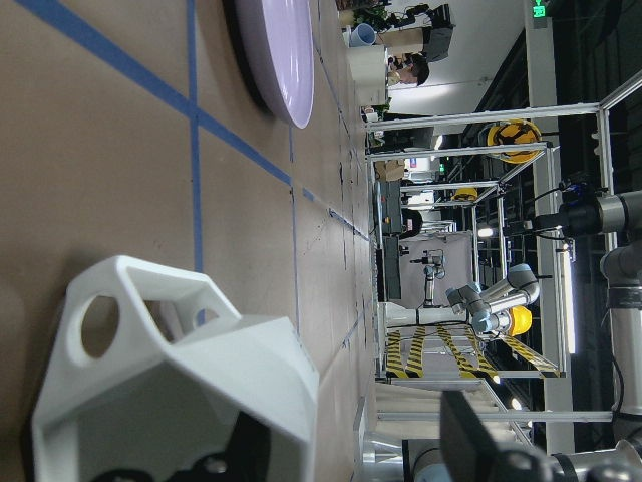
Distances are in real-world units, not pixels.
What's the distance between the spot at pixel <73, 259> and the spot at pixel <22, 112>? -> 4.6 centimeters
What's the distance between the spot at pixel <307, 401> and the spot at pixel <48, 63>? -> 13.1 centimeters
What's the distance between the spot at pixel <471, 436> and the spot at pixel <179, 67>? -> 20.7 centimeters
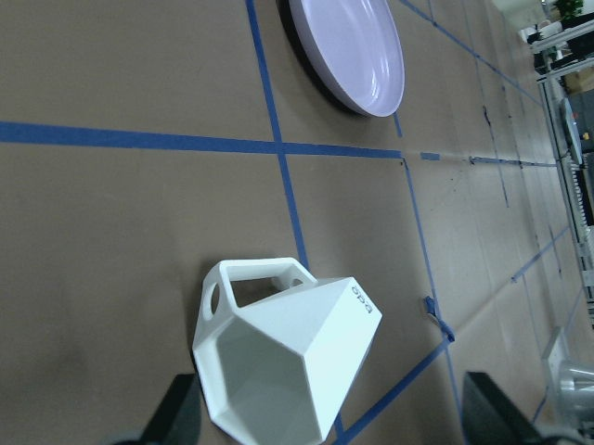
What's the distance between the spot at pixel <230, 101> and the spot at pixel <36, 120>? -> 13.4 centimeters
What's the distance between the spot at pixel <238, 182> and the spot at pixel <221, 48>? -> 9.9 centimeters
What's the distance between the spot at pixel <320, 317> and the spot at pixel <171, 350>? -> 8.3 centimeters
